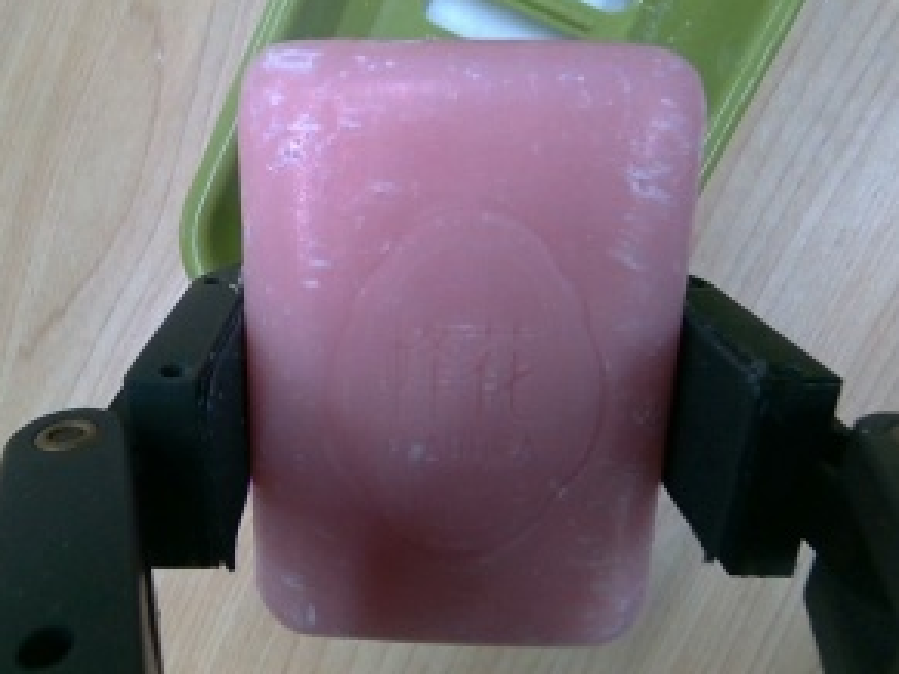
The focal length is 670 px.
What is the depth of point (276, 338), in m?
0.076
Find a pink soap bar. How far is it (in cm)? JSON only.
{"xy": [471, 171], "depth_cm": 6.9}
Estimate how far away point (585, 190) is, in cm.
6.9
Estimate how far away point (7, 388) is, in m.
0.185
